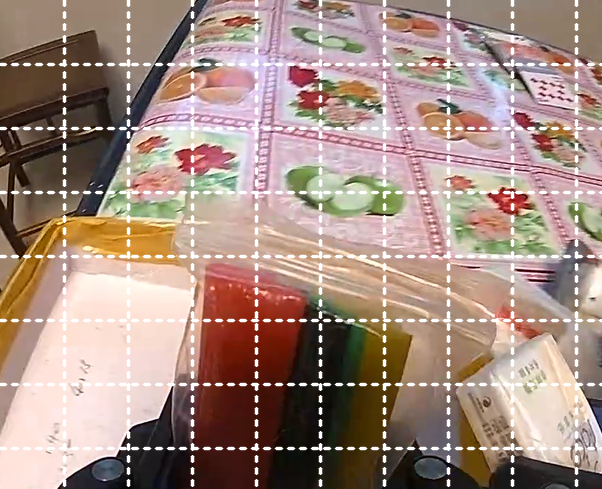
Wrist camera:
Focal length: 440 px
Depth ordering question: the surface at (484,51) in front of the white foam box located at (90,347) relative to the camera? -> No.
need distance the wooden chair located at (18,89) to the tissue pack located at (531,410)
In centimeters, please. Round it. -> 119
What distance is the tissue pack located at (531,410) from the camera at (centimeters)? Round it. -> 10
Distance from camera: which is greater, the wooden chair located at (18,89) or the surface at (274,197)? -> wooden chair located at (18,89)
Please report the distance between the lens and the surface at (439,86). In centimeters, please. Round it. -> 45
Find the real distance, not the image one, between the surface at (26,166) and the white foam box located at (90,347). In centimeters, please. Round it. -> 150
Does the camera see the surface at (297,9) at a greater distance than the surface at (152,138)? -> Yes.
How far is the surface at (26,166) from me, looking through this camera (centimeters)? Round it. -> 136
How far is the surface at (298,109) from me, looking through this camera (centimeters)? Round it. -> 36
